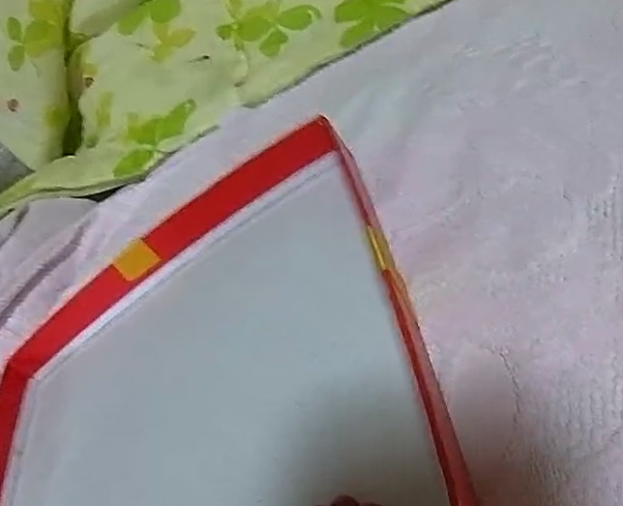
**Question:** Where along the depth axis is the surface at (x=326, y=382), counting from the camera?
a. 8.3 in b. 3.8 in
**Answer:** a. 8.3 in

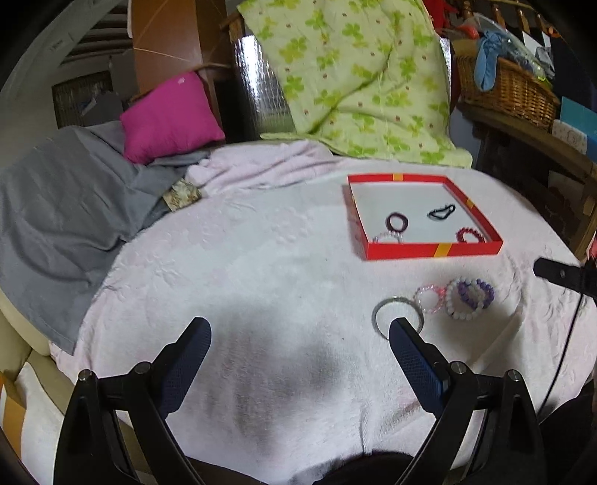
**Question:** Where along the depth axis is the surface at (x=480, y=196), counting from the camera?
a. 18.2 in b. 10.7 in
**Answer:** a. 18.2 in

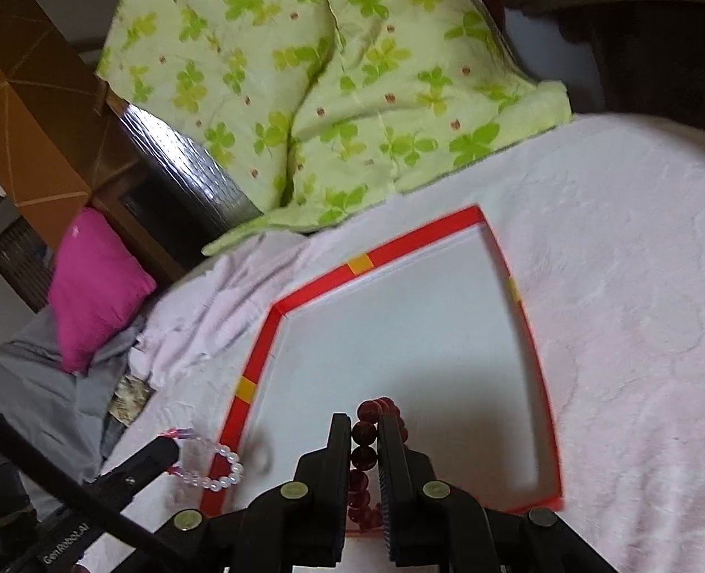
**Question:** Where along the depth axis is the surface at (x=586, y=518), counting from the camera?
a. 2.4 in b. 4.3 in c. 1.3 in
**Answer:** b. 4.3 in

